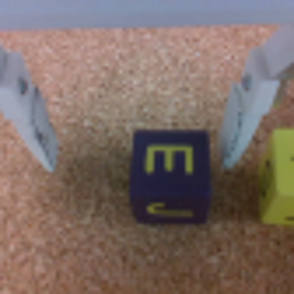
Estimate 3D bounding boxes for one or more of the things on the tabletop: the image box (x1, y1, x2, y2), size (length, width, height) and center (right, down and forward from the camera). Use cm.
dark purple cube: [130, 130, 210, 224], [3.5, 3.4, 3.5], [1.2, 1.6, 17.8] cm

